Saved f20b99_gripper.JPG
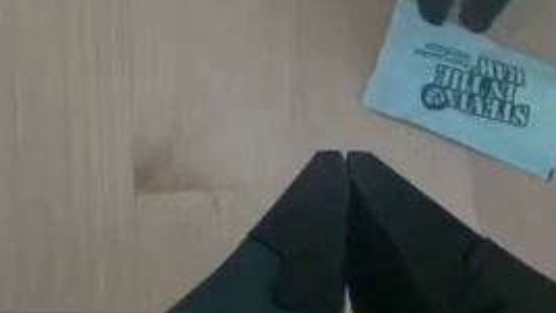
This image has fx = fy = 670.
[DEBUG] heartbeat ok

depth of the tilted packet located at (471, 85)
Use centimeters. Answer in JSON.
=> {"answer_cm": 19.7}
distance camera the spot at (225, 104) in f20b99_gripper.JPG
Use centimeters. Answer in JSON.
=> {"answer_cm": 18.2}
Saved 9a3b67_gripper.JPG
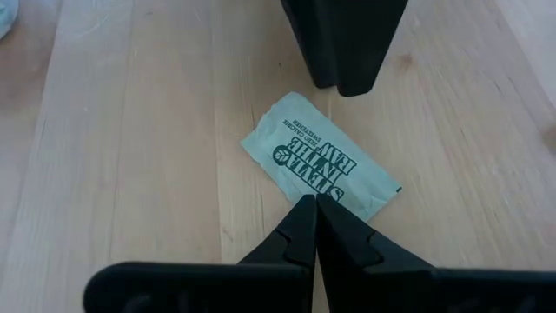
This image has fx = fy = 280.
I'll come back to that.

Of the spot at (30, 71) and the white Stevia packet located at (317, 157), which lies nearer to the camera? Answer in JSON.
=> {"answer": "white Stevia packet located at (317, 157)"}
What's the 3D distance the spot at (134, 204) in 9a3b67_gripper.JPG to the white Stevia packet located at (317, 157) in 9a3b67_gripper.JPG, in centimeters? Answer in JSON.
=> {"answer_cm": 7.9}
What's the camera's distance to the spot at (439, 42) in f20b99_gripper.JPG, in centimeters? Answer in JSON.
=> {"answer_cm": 19.7}
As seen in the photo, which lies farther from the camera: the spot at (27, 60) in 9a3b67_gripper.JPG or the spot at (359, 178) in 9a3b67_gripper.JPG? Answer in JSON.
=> {"answer": "spot at (27, 60) in 9a3b67_gripper.JPG"}
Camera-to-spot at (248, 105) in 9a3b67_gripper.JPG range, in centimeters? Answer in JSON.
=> {"answer_cm": 12.9}
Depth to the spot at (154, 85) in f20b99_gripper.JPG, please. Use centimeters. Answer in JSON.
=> {"answer_cm": 17.9}
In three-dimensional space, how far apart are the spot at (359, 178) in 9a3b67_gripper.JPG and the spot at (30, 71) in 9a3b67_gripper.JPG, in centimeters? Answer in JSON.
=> {"answer_cm": 17.7}
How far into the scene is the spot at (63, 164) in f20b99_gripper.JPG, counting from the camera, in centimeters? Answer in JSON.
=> {"answer_cm": 17.1}
